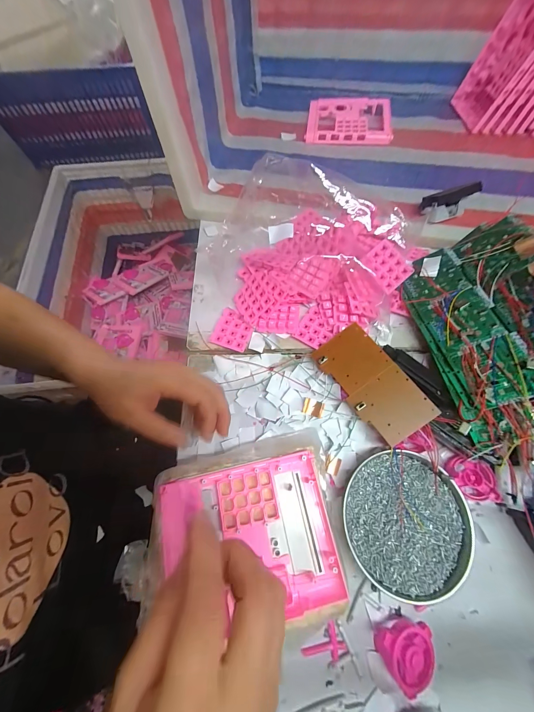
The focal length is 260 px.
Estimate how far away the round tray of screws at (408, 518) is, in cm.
28.6
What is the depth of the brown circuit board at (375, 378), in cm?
32.2
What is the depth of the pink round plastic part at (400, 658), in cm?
24.6
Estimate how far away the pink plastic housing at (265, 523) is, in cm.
26.3
